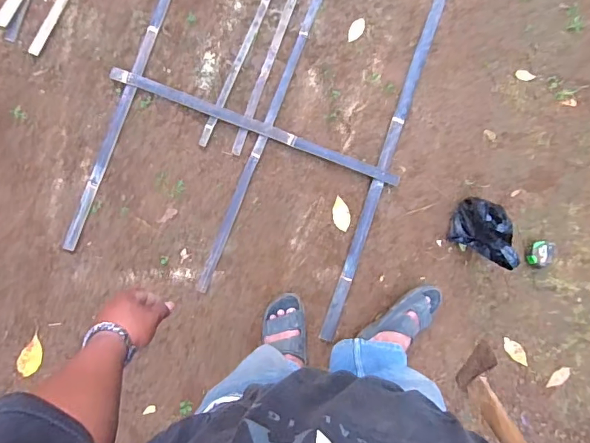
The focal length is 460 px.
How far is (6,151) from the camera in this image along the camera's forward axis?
1.31m

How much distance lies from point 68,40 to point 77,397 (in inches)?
50.30

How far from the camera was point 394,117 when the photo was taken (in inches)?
54.56

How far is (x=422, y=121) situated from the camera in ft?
4.59

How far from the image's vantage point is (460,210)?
52.76 inches

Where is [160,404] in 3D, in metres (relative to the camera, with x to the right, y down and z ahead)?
(-0.376, 0.512, 1.267)

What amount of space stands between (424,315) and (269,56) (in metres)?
0.88

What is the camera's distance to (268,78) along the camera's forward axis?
4.521 feet

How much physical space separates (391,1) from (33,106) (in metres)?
1.13

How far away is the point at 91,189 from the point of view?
131.4 centimetres

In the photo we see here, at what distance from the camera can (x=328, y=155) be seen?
1351 mm

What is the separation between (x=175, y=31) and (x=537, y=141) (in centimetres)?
115.8

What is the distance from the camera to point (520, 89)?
4.685 feet

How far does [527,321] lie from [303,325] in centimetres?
66.7

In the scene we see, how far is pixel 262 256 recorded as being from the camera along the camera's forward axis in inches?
52.52

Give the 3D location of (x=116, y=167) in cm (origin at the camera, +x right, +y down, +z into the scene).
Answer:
(-52.0, -15.6, 133.1)

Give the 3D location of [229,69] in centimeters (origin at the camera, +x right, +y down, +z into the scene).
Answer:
(-19.7, -45.8, 137.9)

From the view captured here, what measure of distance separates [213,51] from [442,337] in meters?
1.09
